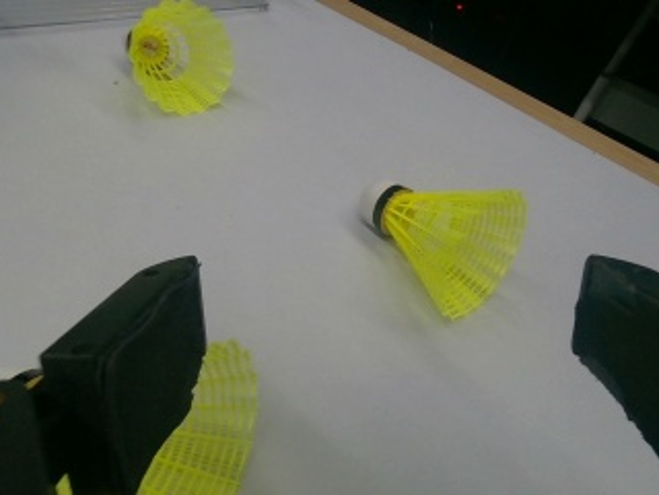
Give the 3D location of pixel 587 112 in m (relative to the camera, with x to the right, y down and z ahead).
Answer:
(0.872, -0.456, 1.465)

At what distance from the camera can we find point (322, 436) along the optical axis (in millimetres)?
160

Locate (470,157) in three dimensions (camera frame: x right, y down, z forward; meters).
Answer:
(0.102, -0.065, 0.318)

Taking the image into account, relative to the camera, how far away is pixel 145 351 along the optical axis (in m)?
0.069

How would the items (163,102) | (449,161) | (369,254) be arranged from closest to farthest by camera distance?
(369,254)
(163,102)
(449,161)

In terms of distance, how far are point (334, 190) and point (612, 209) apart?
0.668ft

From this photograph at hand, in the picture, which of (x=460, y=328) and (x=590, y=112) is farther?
(x=590, y=112)

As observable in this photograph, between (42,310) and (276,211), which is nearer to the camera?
(42,310)

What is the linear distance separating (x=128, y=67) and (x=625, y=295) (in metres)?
0.332

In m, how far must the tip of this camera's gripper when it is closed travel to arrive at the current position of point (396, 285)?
0.109

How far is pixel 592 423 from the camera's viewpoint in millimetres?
185

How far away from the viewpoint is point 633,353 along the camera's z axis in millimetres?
77

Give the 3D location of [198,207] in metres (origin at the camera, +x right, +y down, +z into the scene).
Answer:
(-0.066, -0.020, 0.230)

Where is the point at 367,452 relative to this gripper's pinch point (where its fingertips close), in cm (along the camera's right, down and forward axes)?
(0.0, 6.6, 4.6)

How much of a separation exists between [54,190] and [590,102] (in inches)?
64.77

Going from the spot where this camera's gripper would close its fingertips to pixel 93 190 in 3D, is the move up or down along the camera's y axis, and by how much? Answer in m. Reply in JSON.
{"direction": "up", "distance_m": 0.035}

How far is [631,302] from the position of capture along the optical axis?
3.04 inches

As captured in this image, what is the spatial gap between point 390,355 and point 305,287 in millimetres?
49

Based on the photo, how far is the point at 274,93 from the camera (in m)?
0.325

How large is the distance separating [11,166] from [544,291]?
282 millimetres

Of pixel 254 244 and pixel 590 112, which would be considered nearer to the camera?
pixel 254 244

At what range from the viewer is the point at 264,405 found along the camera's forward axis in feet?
0.538

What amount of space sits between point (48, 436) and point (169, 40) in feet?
0.907

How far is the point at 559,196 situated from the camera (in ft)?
1.001

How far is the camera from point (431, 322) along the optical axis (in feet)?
0.676

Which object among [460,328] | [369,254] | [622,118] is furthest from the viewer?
[622,118]

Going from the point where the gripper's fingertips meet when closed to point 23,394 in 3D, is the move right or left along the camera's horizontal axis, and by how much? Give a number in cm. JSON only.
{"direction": "left", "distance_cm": 5.4}
